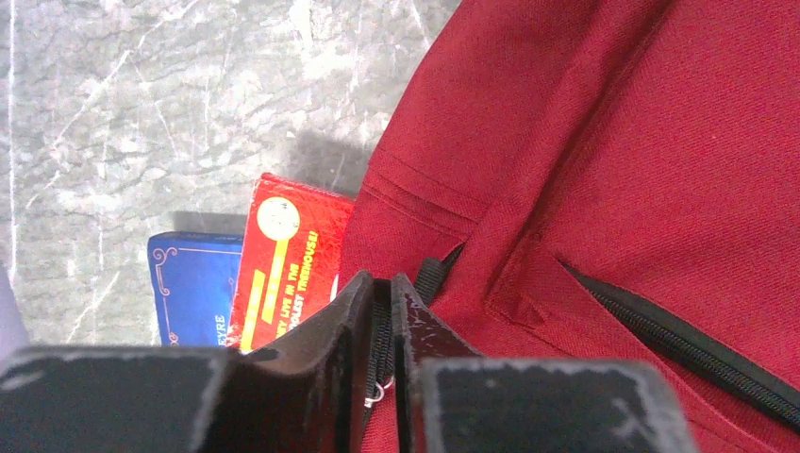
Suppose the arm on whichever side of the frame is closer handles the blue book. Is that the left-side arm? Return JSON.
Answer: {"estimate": "yes"}
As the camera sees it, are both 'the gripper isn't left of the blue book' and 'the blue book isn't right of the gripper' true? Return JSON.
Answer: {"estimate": "yes"}
